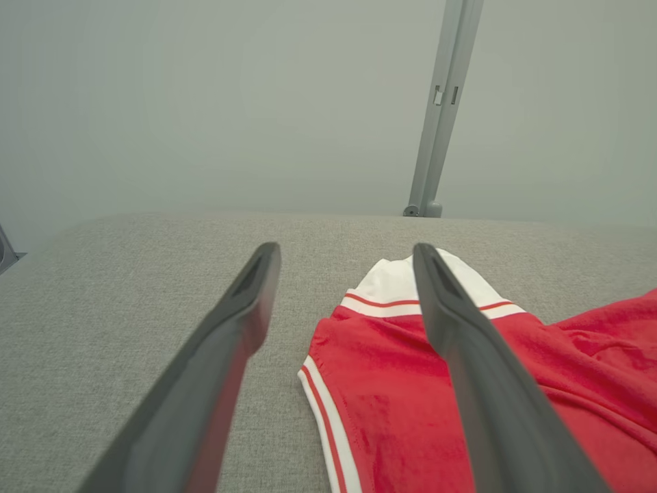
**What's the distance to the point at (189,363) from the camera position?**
6.7cm

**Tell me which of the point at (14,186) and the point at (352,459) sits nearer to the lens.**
The point at (352,459)

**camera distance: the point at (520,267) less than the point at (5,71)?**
Yes

